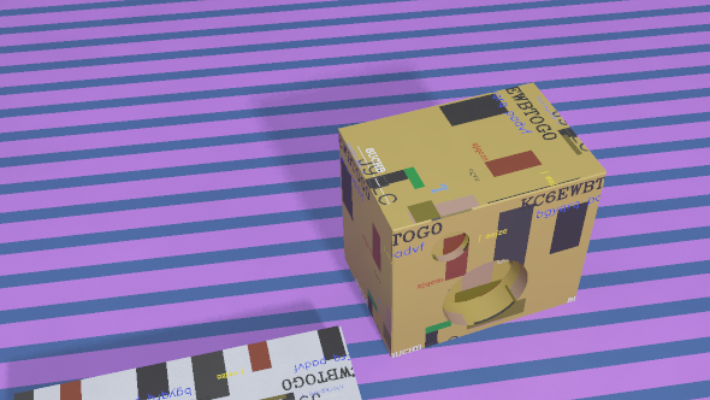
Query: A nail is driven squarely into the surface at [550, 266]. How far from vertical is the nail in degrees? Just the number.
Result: 90
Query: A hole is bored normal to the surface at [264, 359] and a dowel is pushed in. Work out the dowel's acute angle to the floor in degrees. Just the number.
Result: 90
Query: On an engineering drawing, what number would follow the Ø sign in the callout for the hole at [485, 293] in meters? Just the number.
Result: 0.04
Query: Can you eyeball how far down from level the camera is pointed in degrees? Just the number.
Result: 44
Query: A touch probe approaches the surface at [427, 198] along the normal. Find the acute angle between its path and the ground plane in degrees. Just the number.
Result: 90
